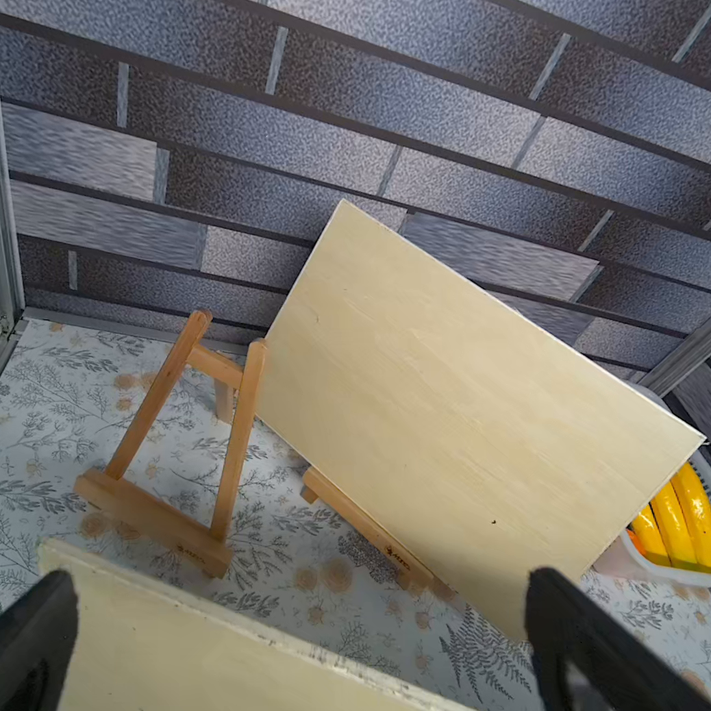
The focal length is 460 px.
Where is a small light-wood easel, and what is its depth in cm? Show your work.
Position in the image: (196, 540)
Opposite edges: (146, 534), (263, 341)
Span in pixels = √((263 − 146)² + (534 − 341)²) = 226 px
True span ≈ 24.6 cm
Distance from the camera = focal length × true span / span in pixels = 460 × 24.6 / 226 = 50.1 cm
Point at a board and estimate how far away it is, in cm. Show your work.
Position in the image: (483, 440)
Opposite edges: (383, 528), (523, 318)
Span in pixels = √((523 − 383)² + (528 − 318)²) = 252 px
True span ≈ 29.3 cm
Distance from the camera = focal length × true span / span in pixels = 460 × 29.3 / 252 = 53.5 cm
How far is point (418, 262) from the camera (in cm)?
54.8
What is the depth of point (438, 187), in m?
0.667
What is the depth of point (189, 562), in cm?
54.3
